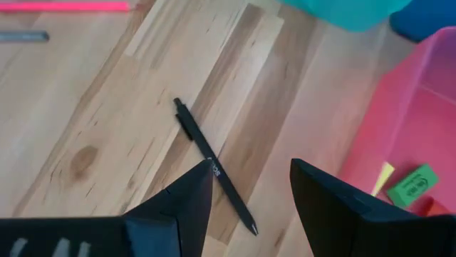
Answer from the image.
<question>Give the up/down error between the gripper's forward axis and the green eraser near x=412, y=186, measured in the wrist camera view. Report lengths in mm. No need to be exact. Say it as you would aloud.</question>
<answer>Down: seventy-one millimetres</answer>
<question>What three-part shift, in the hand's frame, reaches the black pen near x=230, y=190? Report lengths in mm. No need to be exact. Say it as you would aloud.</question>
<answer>Left: thirteen millimetres, down: seventy-one millimetres, forward: eighty-two millimetres</answer>
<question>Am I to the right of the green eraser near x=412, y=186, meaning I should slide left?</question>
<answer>Nope</answer>
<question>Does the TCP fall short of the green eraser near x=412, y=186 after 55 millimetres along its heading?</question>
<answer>Yep</answer>
